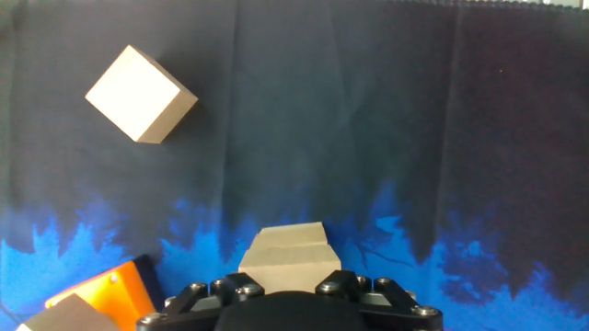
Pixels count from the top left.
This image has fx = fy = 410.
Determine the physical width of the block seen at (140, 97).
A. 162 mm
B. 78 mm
B.

